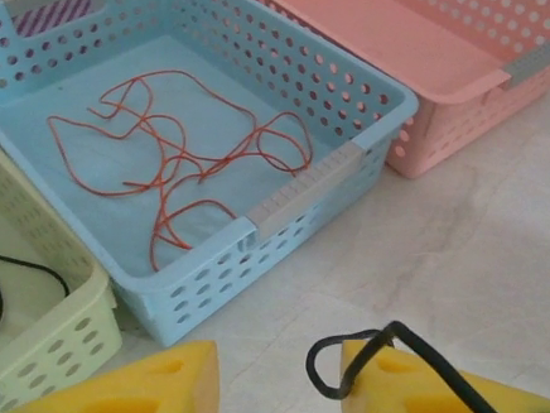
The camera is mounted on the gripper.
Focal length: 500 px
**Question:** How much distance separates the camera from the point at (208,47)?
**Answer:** 442 mm

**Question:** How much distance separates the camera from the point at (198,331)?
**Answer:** 292 mm

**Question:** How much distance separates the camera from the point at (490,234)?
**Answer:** 341 mm

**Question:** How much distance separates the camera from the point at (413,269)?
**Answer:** 322 mm

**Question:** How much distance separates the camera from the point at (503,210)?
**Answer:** 355 mm

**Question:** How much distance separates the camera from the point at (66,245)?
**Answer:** 251 mm

